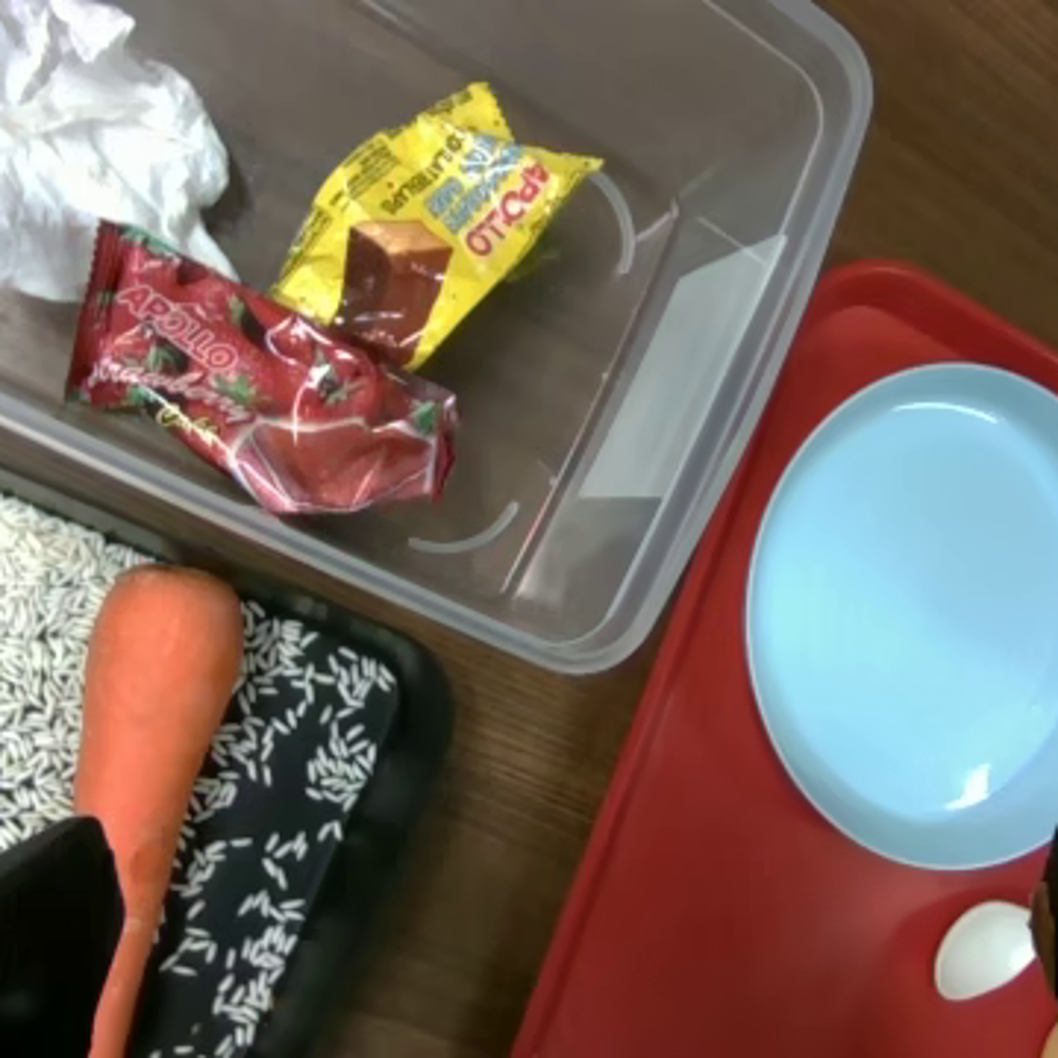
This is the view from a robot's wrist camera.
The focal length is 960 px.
**Question:** On the horizontal interval spanning the centers of the tissue and the red wrapper seen at (327, 427), which end, right or left, is the tissue at?
**Answer:** left

**Question:** Which of the light blue bowl seen at (953, 577) or the yellow wrapper seen at (439, 204) would a compact lightbox less easily hold for photographing?
**Answer:** the light blue bowl

**Question:** Scrolling through this picture from its lower end, which of the red wrapper seen at (327, 427) or the yellow wrapper seen at (439, 204) do you come across first?
**Answer:** the red wrapper

**Question:** If a robot planned a grasp for the yellow wrapper seen at (439, 204) assuming it was the size of the light blue bowl seen at (953, 577), would it overestimate or underestimate the object's width?
**Answer:** overestimate

